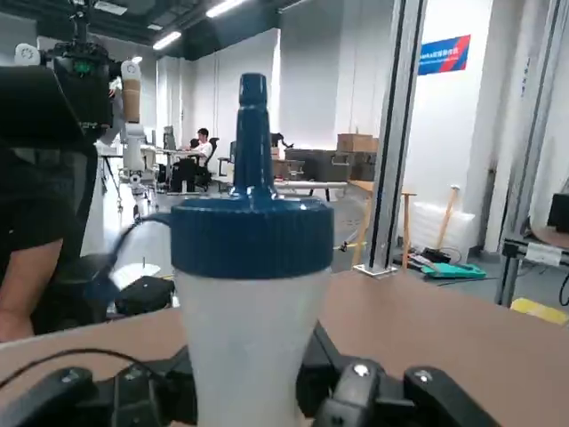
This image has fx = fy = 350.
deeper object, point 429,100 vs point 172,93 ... point 172,93
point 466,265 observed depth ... 3.10 m
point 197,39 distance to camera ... 6.00 m
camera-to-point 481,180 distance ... 3.33 m
